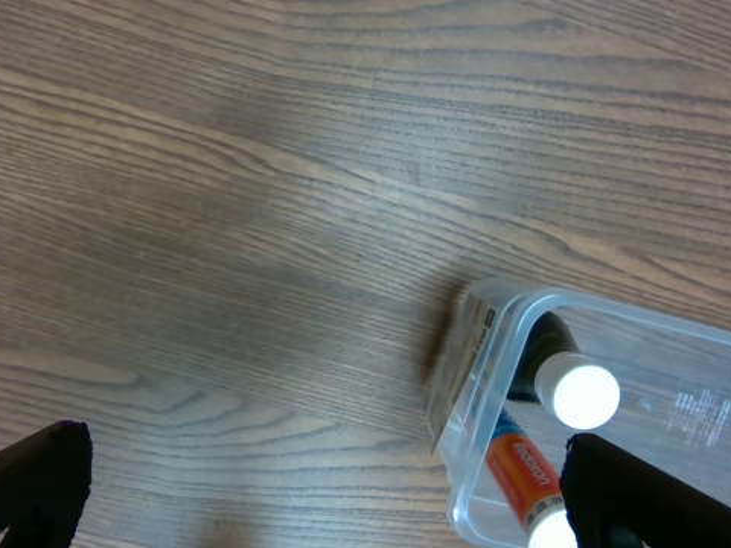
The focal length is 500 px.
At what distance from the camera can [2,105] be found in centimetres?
26.9

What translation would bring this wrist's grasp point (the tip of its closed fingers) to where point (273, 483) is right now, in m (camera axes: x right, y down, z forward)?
(-0.054, 0.108, 0.235)

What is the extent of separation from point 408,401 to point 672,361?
0.184 m

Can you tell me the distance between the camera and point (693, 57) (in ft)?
1.055

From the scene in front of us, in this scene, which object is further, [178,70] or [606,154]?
[606,154]

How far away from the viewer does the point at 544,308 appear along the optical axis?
0.230 meters

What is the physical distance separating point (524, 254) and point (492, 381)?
11.7cm

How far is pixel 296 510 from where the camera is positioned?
1.100ft

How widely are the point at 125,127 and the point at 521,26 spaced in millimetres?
243

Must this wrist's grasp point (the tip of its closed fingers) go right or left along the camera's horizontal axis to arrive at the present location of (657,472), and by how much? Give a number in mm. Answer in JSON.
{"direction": "right", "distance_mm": 53}

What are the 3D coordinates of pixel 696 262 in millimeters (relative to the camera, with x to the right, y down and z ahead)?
(220, -8, 346)

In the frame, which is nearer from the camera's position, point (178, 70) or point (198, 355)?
point (178, 70)

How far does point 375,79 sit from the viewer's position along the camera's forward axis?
29.6 cm

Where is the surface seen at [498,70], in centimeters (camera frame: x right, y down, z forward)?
(8.0, -12.3, 30.6)

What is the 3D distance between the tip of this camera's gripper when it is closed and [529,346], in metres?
0.184

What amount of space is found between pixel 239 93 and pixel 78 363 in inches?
7.71

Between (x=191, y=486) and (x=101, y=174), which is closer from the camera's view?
(x=101, y=174)

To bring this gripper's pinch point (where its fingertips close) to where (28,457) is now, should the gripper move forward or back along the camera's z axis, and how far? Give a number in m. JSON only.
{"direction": "back", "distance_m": 0.023}

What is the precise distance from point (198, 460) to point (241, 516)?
0.166ft

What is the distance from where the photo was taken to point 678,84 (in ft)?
1.061

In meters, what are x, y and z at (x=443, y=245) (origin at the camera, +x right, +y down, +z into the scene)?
(0.049, -0.018, 0.319)

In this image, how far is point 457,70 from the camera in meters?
0.303

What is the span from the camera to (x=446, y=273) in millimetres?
322

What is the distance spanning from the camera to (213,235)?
29.8 cm

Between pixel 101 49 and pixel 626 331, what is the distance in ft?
1.232
